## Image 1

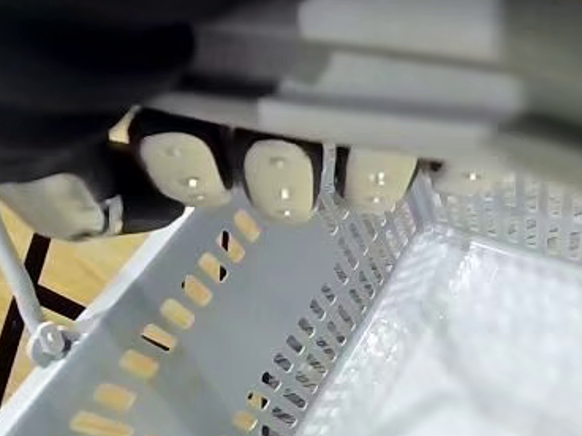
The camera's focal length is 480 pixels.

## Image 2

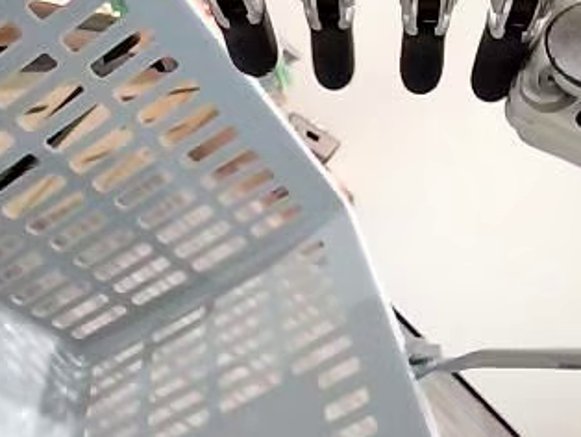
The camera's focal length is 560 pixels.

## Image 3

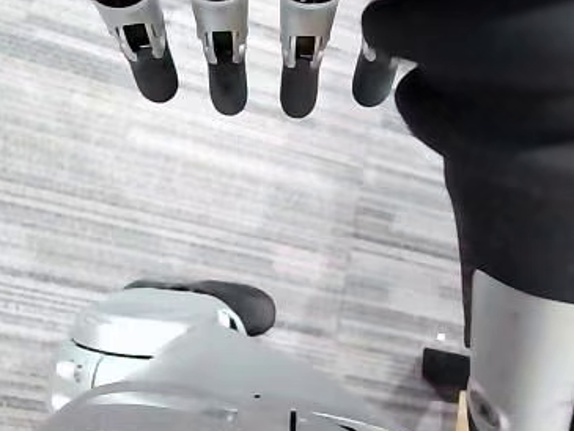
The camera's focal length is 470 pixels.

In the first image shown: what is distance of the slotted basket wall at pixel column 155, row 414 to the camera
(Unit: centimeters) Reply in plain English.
Estimated at 22.1 centimetres.
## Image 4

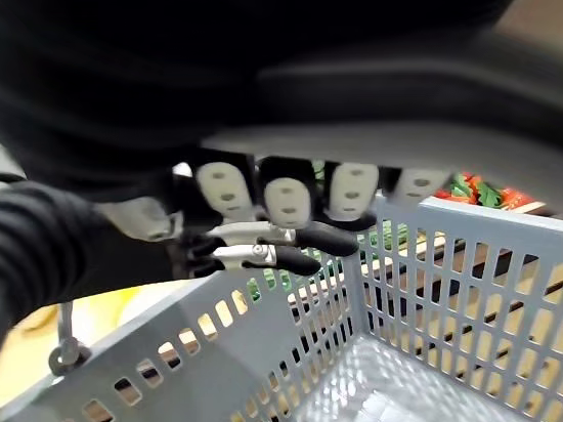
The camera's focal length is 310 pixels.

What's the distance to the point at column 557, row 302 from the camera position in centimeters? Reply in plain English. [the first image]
About 30.7 centimetres.
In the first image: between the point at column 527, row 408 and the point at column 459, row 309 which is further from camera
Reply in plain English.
It's the point at column 459, row 309.
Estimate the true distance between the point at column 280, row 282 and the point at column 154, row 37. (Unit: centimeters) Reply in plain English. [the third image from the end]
About 14.5 centimetres apart.
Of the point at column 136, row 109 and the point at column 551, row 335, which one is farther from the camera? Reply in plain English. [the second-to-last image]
the point at column 136, row 109
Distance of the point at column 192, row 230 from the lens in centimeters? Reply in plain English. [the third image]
About 58.6 centimetres from the camera.
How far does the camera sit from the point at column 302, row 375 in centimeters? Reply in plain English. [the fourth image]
29.1 centimetres or so.
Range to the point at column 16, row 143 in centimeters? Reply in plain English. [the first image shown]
Depth: 6.5 centimetres.
